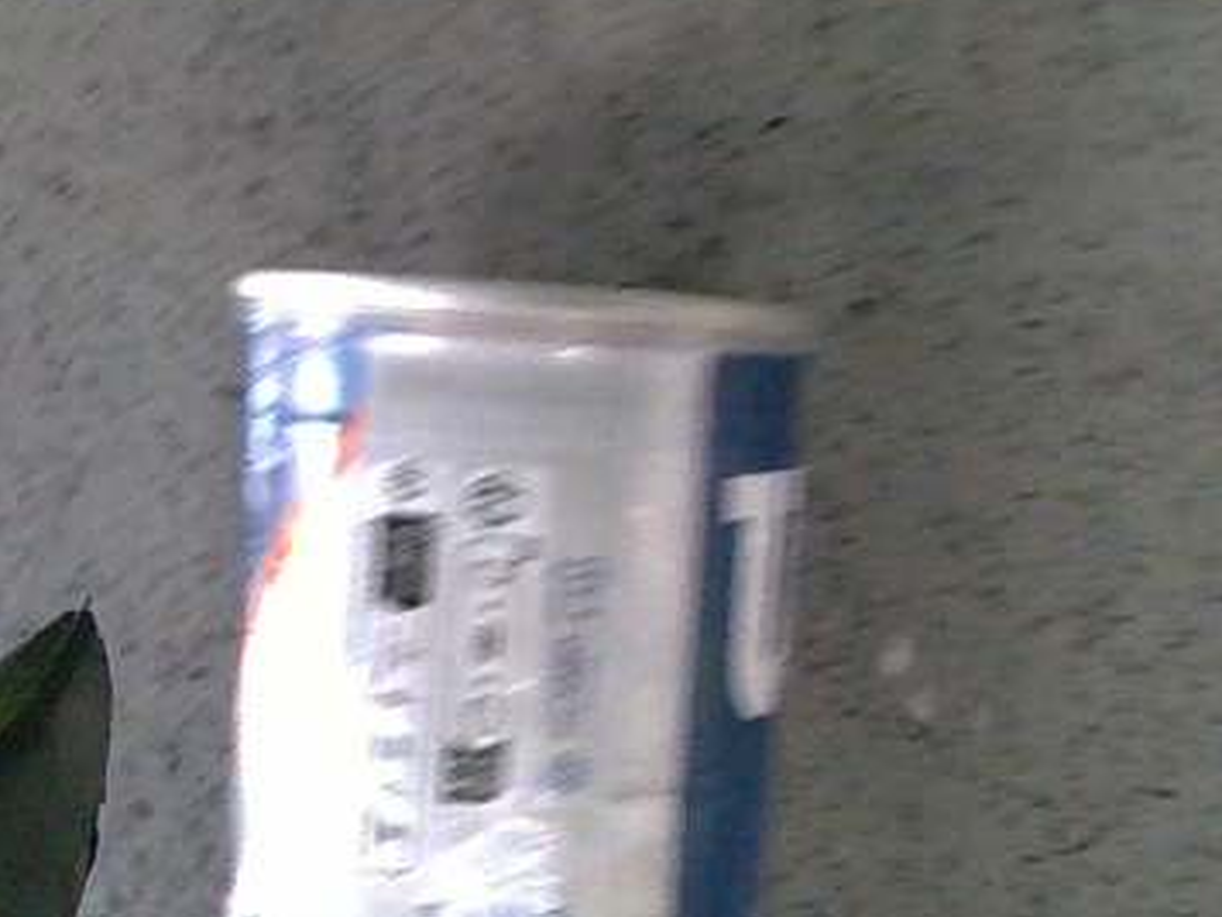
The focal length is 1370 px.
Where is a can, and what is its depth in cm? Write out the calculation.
Location: (526, 492)
Edges: (239, 715), (768, 731)
Span in pixels = √((768 − 239)² + (731 − 715)²) = 529 px
Physical span ≈ 6.5 cm
Depth = focal length × physical span ÷ span in pixels = 1370 × 6.5 ÷ 529 = 16.8 cm
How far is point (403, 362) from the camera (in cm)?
15.8
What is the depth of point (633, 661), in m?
0.157
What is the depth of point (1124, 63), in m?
0.203
